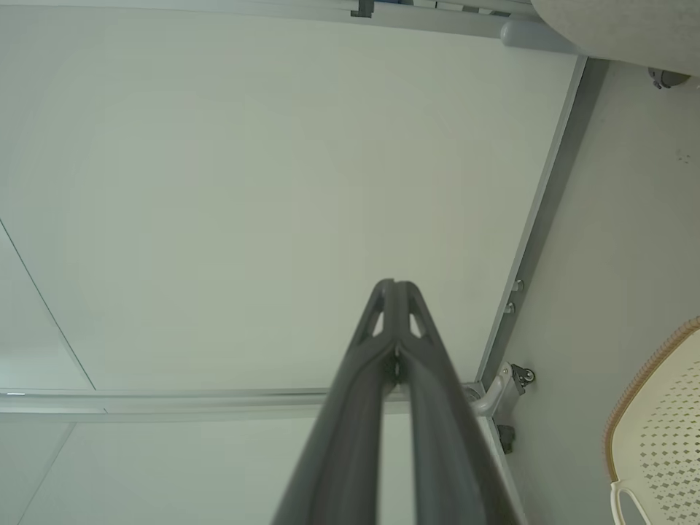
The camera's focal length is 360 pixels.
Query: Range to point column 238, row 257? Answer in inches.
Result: Roughly 33.7 inches.
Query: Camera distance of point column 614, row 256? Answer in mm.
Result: 620 millimetres from the camera.
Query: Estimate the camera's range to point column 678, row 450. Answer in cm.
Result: About 42.1 centimetres.
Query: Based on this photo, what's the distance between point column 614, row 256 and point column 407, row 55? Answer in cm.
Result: Estimated: 53.1 centimetres.
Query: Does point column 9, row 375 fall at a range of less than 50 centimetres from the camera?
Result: no
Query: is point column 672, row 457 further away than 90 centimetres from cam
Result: no
